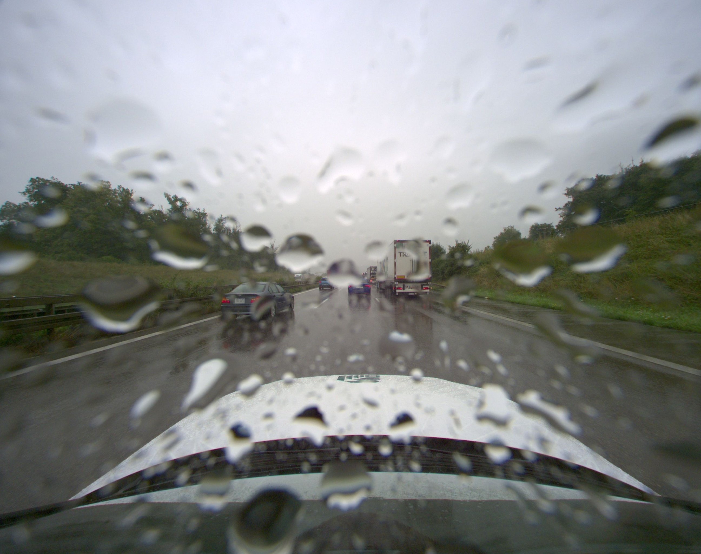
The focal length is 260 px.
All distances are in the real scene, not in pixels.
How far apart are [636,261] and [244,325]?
19288 millimetres

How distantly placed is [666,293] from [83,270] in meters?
54.7

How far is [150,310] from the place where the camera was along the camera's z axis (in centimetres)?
887

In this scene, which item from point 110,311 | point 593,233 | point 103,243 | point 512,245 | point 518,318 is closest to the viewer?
point 110,311

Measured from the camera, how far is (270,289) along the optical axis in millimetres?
9893

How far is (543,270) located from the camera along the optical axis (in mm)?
19457

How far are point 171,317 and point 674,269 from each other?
65.0 ft

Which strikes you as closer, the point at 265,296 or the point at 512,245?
the point at 265,296

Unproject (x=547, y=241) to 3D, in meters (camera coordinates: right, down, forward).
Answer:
(17.58, -3.10, 24.02)

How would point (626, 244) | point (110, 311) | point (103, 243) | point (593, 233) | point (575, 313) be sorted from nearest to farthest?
point (110, 311)
point (575, 313)
point (626, 244)
point (593, 233)
point (103, 243)

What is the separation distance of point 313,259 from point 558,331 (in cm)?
7094

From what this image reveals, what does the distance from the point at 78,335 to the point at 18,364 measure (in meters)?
1.75

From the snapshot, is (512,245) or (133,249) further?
(133,249)

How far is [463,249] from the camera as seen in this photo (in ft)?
119

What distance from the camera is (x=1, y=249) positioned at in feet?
191

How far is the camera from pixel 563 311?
11.5 m

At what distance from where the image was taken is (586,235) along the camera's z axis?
20.1 meters

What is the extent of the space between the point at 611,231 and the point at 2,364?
86.1ft

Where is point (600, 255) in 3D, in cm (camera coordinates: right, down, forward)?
(1541, -126, 1651)

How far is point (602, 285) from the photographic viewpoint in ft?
44.8

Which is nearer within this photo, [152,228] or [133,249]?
[133,249]

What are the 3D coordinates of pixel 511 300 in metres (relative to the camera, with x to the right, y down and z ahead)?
(8.94, 1.44, 14.98)

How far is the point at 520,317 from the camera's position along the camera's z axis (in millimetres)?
9355
